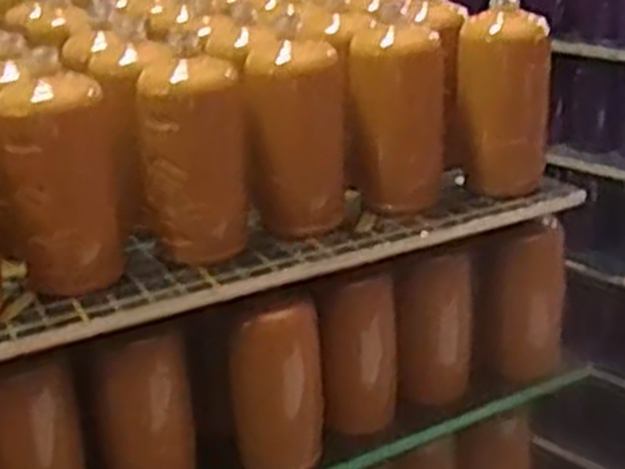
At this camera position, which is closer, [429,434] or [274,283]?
[274,283]

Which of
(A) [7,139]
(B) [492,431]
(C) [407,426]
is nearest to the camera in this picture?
(A) [7,139]

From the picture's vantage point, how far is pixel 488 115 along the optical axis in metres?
0.891

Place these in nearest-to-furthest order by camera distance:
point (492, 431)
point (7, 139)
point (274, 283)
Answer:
point (7, 139)
point (274, 283)
point (492, 431)

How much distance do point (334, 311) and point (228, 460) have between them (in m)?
0.160

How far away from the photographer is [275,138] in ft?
2.680

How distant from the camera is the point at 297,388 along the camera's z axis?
862 mm

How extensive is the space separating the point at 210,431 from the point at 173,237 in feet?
0.579

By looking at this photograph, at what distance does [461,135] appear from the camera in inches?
36.87

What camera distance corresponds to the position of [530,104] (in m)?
0.881

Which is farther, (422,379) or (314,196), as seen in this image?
(422,379)

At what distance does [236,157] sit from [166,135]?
0.066 meters

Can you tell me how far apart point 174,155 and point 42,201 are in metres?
0.118

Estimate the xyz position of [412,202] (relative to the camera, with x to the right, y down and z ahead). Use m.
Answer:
(0.095, -0.030, 0.898)

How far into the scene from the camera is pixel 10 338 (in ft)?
2.315

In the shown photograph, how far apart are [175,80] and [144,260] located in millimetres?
157

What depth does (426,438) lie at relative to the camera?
3.093 feet

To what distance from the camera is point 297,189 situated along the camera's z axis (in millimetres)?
839

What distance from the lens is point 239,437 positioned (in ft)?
2.781

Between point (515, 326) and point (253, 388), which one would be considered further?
point (515, 326)

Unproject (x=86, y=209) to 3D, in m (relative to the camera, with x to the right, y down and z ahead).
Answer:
(-0.184, -0.021, 0.774)

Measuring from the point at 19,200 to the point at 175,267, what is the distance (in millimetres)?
145

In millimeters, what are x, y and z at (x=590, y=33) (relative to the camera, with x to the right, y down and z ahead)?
(500, -362, 1688)
